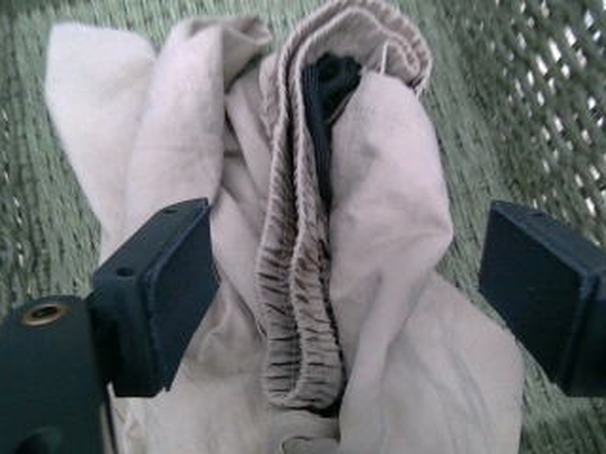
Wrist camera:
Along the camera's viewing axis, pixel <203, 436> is 14cm out.
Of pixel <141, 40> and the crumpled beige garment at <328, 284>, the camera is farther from pixel <141, 40>.
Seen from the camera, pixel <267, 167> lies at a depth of 19cm.
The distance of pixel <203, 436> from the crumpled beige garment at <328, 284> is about 7cm.
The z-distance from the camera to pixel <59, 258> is 22cm.
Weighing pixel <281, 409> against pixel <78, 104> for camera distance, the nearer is pixel <281, 409>.
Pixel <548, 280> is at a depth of 8cm.
